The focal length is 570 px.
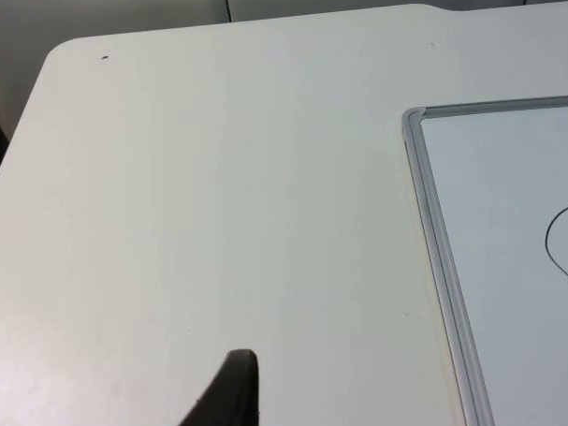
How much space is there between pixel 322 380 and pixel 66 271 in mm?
245

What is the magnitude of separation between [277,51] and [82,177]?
28.0 cm

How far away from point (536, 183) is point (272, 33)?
385mm

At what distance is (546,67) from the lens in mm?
628

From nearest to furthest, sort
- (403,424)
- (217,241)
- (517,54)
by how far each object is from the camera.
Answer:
(403,424), (217,241), (517,54)

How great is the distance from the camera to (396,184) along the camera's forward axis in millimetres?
533

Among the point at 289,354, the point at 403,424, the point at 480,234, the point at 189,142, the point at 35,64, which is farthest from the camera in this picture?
the point at 35,64

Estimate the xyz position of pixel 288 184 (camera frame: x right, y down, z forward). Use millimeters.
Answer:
(4, -27, 548)

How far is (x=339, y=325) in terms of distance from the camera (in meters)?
0.438

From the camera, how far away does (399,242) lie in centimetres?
48.6

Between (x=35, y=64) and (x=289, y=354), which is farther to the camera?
(x=35, y=64)

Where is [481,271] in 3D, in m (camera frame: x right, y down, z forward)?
(0.155, 0.046, 0.452)

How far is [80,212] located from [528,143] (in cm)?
42.8

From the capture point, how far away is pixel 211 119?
2.060 ft

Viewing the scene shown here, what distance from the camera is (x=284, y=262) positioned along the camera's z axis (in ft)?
1.591

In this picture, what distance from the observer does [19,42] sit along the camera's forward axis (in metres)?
0.846

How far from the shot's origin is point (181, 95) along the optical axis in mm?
662

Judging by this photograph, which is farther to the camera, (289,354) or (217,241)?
(217,241)

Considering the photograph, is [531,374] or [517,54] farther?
[517,54]

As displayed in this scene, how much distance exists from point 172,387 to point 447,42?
49.9 centimetres

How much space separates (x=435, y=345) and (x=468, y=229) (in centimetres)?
11.3

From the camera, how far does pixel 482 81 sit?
623mm

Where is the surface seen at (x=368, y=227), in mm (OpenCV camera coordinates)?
(74, 12, 501)
